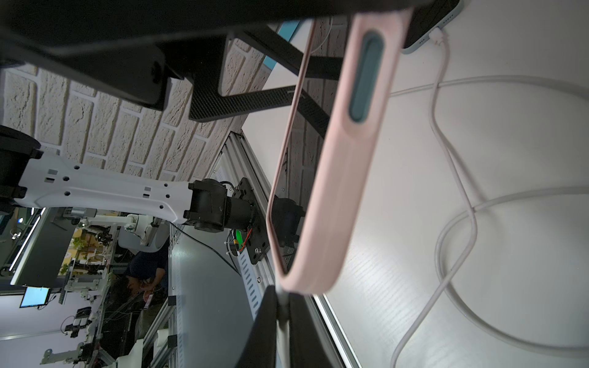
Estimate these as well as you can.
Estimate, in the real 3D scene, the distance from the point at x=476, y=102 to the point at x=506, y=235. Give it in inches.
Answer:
5.0 inches
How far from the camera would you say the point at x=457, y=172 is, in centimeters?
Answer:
21.5 centimeters
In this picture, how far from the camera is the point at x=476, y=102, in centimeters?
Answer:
21.5 centimeters
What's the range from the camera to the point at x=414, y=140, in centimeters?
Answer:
25.2 centimeters
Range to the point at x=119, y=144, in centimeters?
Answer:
58.2 centimeters
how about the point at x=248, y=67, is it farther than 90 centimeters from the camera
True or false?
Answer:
False
